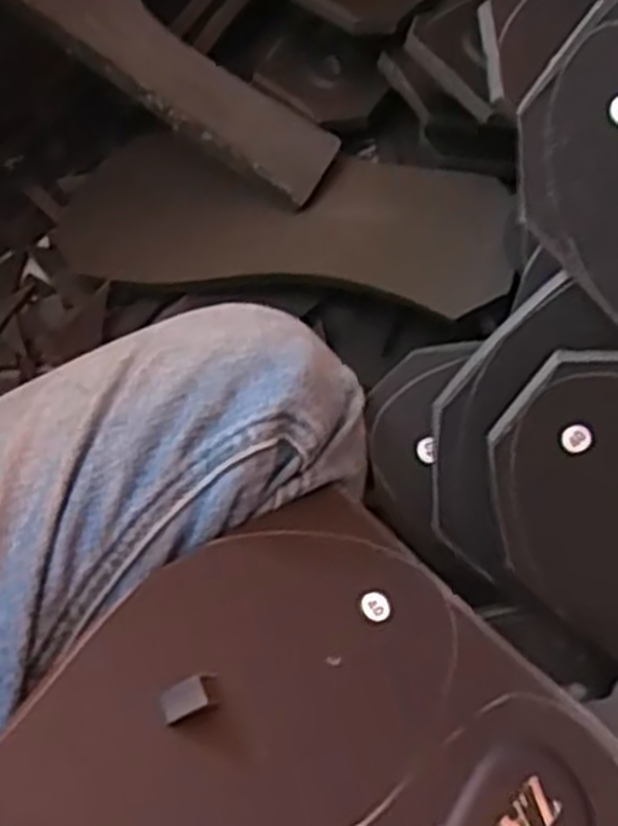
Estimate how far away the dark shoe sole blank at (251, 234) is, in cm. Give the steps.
Endpoints: (59, 216), (513, 266)
Real size ≈ 24.0 cm
Size in the image = √((513 - 59)² + (266 - 216)²) = 457 px
Focal length ≈ 930 px
Distance from the camera = focal length · real size / size in the image = 930 · 24.0 / 457 = 48.8 cm
